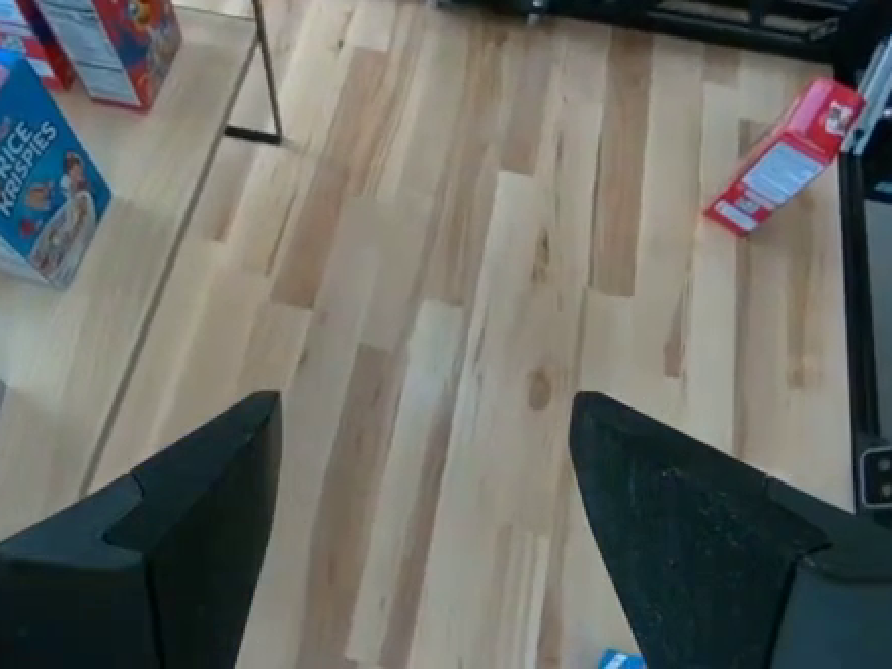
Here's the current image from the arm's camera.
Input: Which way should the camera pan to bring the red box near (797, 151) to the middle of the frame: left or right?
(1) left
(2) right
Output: 2
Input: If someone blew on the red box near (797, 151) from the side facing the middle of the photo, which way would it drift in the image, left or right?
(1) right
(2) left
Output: 1
